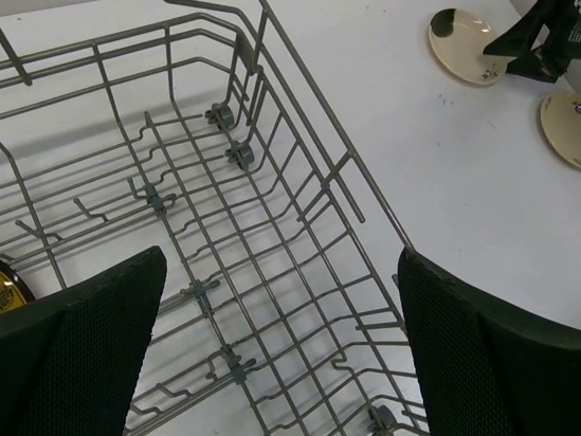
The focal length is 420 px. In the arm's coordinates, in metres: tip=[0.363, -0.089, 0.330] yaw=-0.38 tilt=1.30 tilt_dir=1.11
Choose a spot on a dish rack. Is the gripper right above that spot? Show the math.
Dish rack: at (94, 160)
Where the gripper would land: (204, 339)
Error right in the image ≈ -0.138 m
Error up in the image ≈ 0.184 m
Image right, in the arm's axes = (cos(yaw), sin(yaw)) = (cos(-0.38), sin(-0.38)) = (0.929, -0.371)
Image up, in the arm's axes = (-sin(yaw), cos(yaw)) = (0.371, 0.929)
Move = error right · image right + error up · image up = -0.138 · (0.929, -0.371) + 0.184 · (0.371, 0.929) = (-0.060, 0.222) m
Target = tip + move = (0.363, -0.089) + (-0.060, 0.222) = (0.303, 0.133) m
Length of the move = √((-0.060)² + 0.222²) = 0.230 m
Lined up (within 0.02 m)? 0.230 ≥ 0.02, so no
